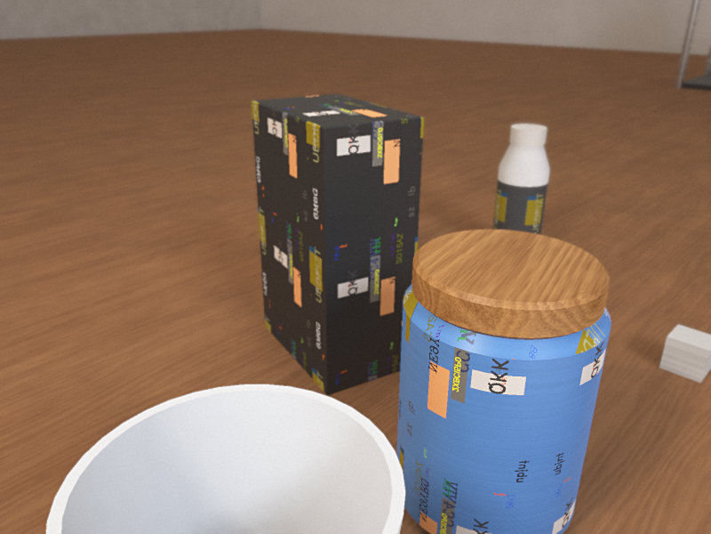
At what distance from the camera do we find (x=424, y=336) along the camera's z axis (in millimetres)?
233

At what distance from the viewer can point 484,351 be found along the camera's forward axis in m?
0.22

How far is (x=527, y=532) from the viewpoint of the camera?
24.9 cm

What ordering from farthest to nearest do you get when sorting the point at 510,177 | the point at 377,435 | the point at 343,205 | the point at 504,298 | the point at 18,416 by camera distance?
the point at 510,177 > the point at 18,416 > the point at 343,205 > the point at 504,298 > the point at 377,435

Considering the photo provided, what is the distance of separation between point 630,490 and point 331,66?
6.327ft

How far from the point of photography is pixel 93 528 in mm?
149

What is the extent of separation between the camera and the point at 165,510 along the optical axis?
0.17 m

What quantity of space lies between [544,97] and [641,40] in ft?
5.30

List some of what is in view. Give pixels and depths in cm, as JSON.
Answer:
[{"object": "box", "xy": [337, 230], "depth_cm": 32.4}, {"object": "bottle", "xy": [523, 181], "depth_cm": 52.4}]

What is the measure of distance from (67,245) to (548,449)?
1.627ft

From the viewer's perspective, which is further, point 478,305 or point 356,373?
point 356,373

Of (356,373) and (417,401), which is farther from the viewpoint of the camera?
(356,373)

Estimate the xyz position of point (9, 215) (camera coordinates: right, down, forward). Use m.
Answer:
(-0.369, -0.055, 0.653)

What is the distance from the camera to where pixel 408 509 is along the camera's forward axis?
0.896ft

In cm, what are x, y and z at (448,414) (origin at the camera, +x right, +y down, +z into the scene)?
(3.6, 5.6, 23.5)

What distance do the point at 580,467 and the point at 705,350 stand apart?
16.7 cm

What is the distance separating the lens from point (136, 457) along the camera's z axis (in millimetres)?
164

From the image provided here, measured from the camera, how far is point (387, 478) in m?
0.15
